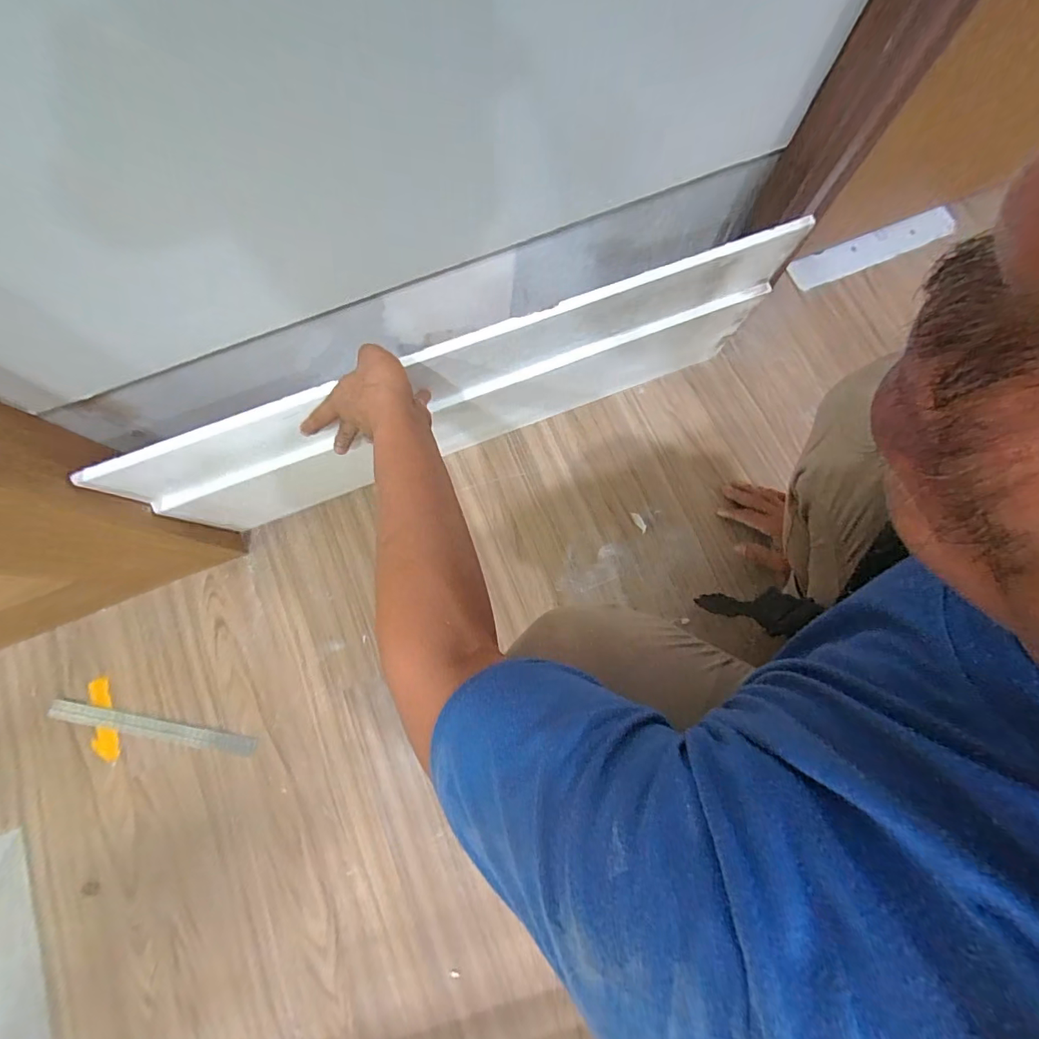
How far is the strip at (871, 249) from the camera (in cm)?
82.4
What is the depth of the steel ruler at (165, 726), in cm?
65.4
